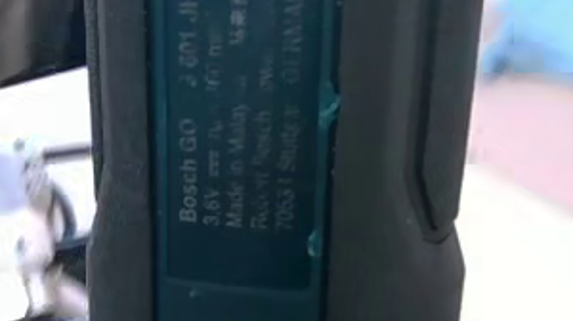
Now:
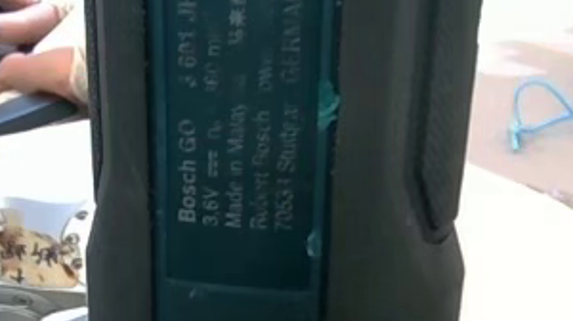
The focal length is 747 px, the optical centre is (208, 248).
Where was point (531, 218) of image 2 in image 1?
hidden
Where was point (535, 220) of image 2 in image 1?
hidden
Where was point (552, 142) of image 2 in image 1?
hidden
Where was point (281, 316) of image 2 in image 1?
on the gripper
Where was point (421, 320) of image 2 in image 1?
on the gripper
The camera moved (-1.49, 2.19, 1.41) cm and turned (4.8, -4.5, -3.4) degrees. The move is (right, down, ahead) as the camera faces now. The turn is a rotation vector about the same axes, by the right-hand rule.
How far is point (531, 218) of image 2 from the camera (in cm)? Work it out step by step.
Match in image 1: hidden, so can't triangulate
Depth: about 42.2 cm
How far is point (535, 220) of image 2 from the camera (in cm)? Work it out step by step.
Match in image 1: hidden, so can't triangulate
Depth: about 41.9 cm
